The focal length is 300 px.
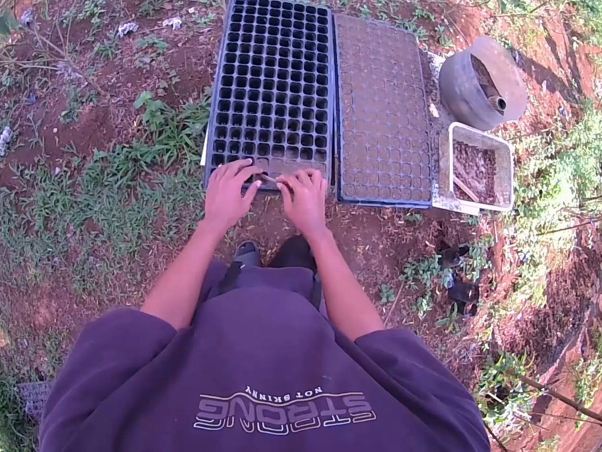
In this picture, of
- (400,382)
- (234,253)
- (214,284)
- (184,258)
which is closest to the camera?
(400,382)

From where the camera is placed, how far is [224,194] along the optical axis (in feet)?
1.644

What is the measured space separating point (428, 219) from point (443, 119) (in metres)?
0.826

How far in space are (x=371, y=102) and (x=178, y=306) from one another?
2.051 ft

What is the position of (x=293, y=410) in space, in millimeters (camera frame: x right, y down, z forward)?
(-3, 157, 215)

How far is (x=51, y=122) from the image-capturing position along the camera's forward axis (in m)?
1.119

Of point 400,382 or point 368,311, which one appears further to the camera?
point 368,311

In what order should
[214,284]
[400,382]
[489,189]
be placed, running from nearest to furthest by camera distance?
[400,382] < [214,284] < [489,189]

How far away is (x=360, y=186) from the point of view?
0.674m

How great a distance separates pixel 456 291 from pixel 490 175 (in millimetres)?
913

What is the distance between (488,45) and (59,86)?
215.9cm

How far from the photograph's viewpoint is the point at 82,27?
1135mm

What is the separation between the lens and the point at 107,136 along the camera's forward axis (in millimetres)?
1205

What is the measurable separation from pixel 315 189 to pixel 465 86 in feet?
1.679

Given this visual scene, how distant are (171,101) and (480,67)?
1352mm

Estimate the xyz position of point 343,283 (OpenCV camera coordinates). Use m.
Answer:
(0.067, 0.091, 0.458)

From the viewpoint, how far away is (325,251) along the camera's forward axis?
51.1cm

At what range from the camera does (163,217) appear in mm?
1310

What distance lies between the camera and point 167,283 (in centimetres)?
37.7

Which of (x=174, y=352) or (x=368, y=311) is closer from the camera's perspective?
(x=174, y=352)

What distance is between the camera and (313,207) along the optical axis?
0.542 m

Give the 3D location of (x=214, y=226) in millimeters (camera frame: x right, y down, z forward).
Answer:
(-146, 2, 486)

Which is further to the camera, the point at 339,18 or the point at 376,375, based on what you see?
the point at 339,18
